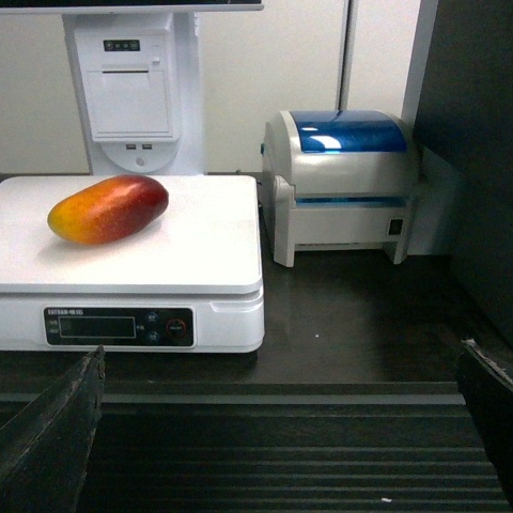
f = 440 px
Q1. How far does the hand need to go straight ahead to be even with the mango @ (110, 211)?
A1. 29.6 centimeters in the pointing direction.

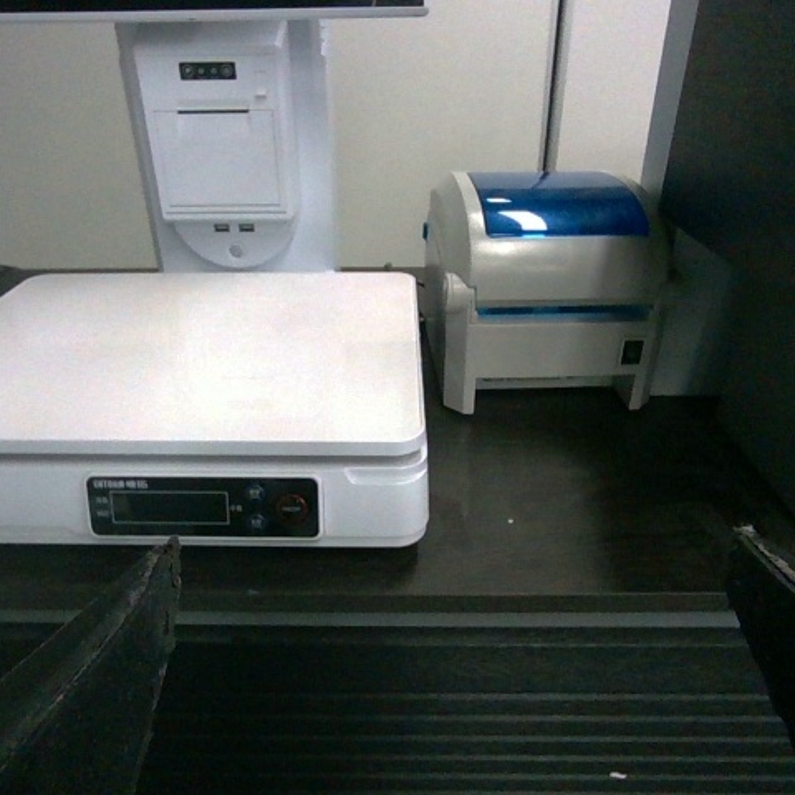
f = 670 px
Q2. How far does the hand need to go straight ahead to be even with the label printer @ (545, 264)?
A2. 40.9 centimeters in the pointing direction.

